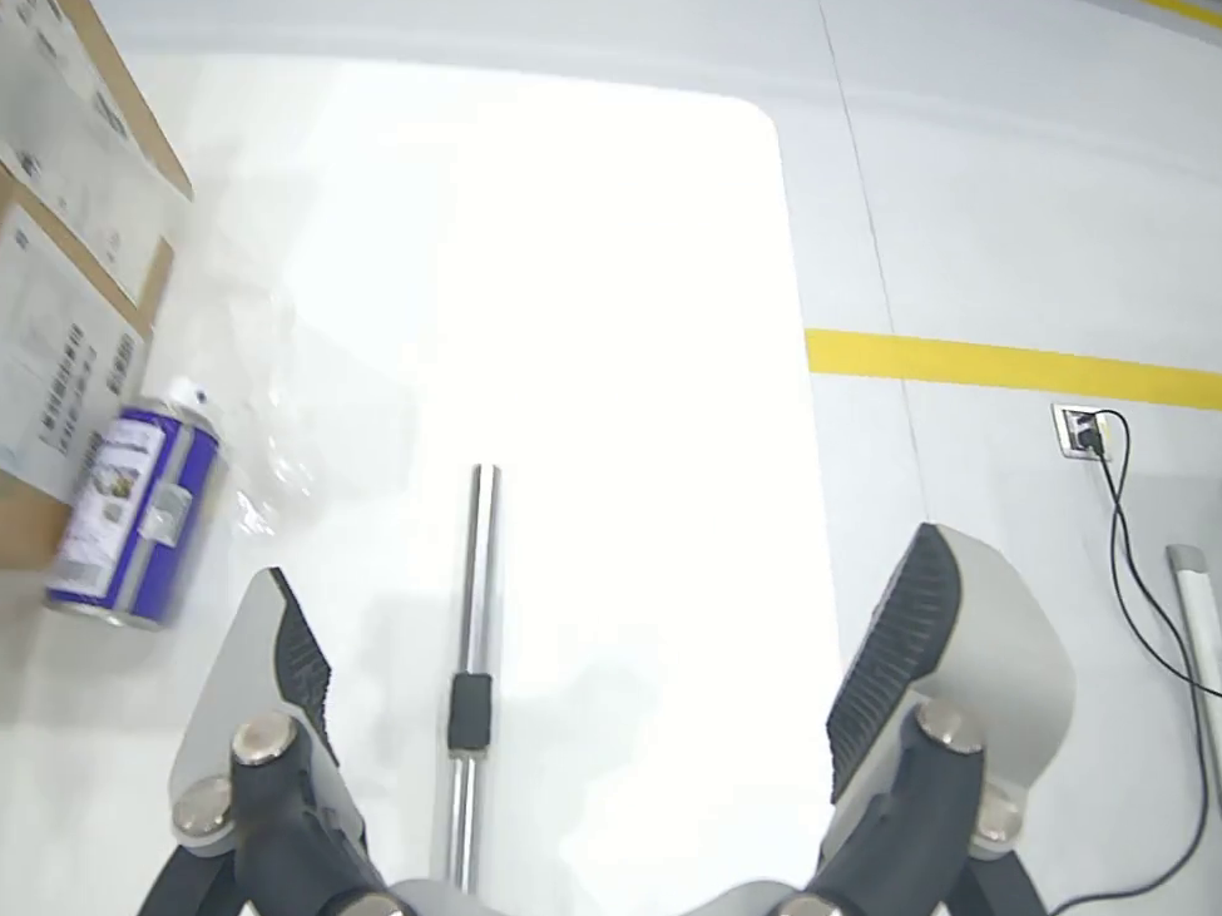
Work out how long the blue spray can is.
about 3.7 inches
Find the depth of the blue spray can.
about 9.8 inches
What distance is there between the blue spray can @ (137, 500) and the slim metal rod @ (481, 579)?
about 5.8 inches
